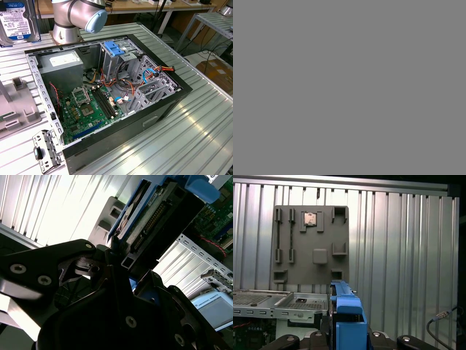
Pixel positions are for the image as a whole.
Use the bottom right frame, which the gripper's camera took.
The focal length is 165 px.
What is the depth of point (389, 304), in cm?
45.9
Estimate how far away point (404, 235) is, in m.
0.467
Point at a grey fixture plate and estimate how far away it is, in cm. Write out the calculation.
Location: (312, 245)
Edges: (309, 205), (309, 283)
Span in pixels = 283 - 205 = 78 px
True span: about 21.3 cm
Depth = focal length * true span / span in pixels = 165 * 21.3 / 78 = 45.1 cm
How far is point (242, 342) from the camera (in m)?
0.425
